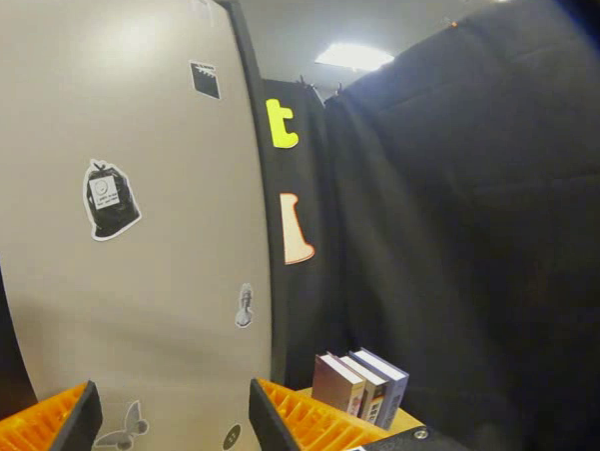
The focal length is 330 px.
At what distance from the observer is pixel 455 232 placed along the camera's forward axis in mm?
928

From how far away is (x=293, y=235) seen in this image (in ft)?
4.214

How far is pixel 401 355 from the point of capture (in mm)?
1032

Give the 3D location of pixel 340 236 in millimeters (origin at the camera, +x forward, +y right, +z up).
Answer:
(1367, 174, -49)

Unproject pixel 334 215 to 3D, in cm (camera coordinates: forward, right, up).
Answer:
(138.2, 15.0, 4.8)

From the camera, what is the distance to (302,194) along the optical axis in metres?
1.344

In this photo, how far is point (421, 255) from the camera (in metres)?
1.050

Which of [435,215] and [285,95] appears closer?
[435,215]

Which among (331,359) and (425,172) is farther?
(425,172)

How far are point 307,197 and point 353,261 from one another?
1.129 feet

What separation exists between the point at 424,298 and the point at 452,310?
124 mm

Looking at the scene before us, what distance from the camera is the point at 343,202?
4.460ft

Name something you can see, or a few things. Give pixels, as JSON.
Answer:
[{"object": "cabinet door", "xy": [70, 205]}, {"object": "black cloth wall", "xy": [480, 226]}]

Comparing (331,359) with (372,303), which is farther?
(372,303)

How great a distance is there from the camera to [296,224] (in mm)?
1300

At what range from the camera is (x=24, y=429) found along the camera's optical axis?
0.058 metres

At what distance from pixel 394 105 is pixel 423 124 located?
0.175m

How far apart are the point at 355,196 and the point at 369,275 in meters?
0.363
